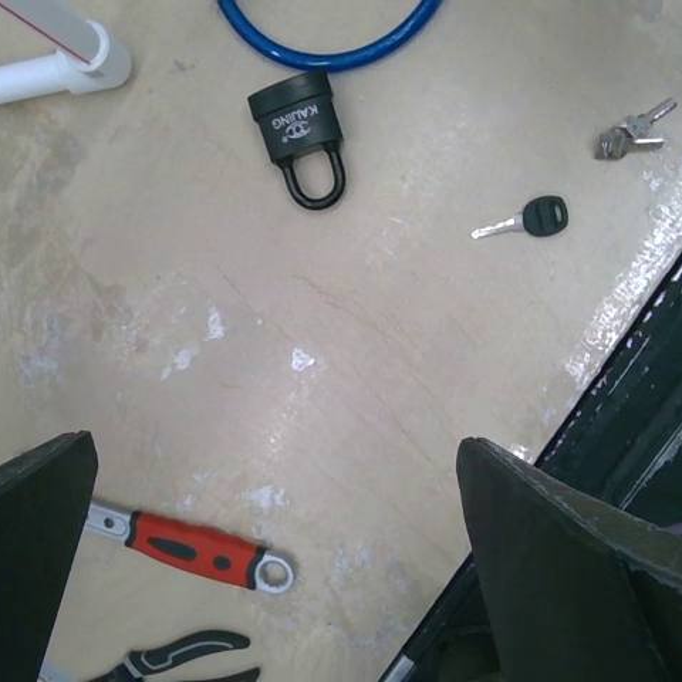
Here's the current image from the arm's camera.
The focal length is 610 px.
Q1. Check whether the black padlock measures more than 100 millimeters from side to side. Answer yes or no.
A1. no

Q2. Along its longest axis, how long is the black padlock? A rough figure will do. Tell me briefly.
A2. I'd guess 87 millimeters.

